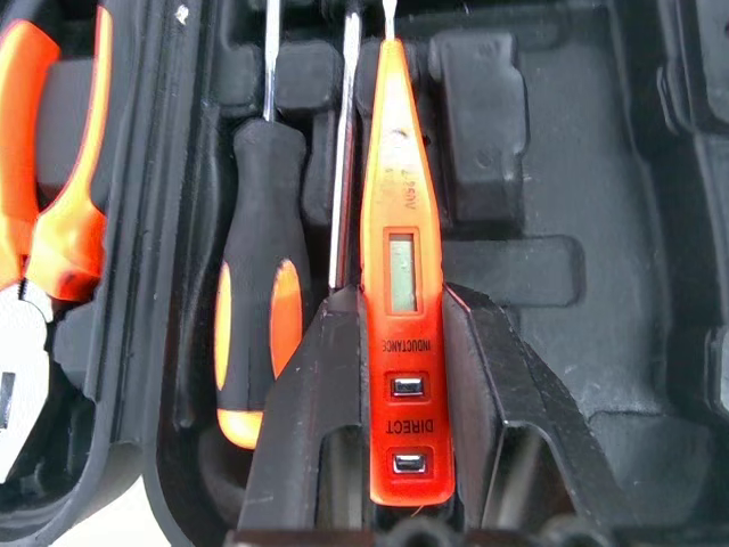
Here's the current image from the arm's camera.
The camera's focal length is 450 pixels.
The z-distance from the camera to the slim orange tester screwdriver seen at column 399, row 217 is 9.6 cm.
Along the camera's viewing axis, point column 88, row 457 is 10.7 cm out.
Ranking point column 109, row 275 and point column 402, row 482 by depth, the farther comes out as point column 109, row 275.
